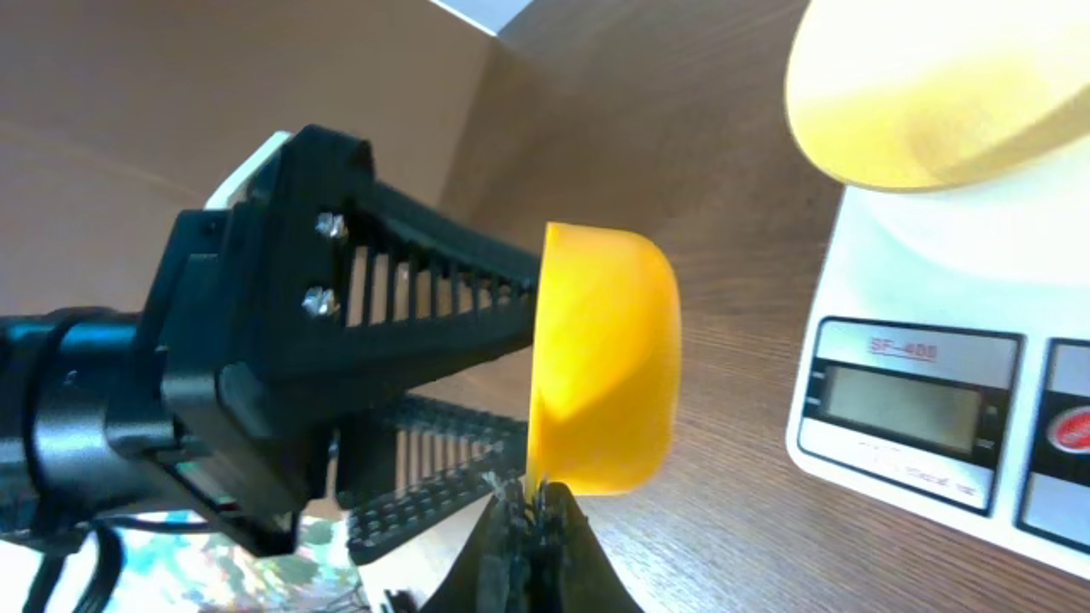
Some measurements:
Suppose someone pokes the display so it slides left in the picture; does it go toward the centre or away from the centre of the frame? toward the centre
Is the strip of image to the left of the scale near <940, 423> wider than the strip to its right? yes
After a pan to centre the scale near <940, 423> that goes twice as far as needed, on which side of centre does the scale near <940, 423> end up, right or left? left
